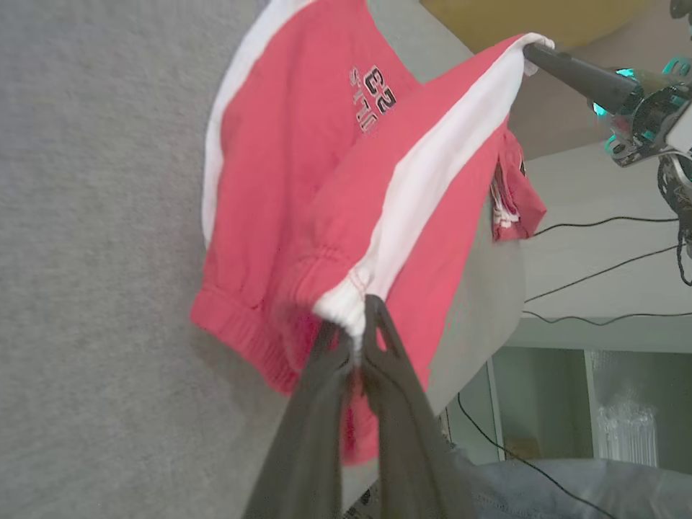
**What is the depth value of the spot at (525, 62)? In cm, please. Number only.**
25.7

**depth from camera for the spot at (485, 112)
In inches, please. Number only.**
8.6

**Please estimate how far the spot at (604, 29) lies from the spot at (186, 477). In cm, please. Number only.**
100.3

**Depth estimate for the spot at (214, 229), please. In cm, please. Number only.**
16.7

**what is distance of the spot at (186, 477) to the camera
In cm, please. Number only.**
15.9

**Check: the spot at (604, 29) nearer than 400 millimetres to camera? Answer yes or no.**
no

